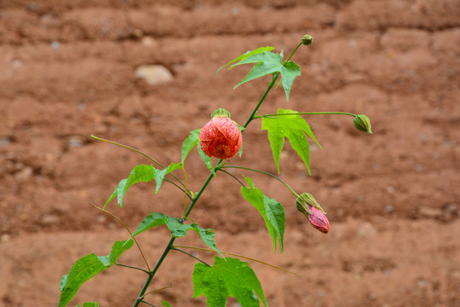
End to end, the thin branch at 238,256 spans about 5 inches.
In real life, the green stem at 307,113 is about 3 inches long.
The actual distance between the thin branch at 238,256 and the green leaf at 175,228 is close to 4 inches.
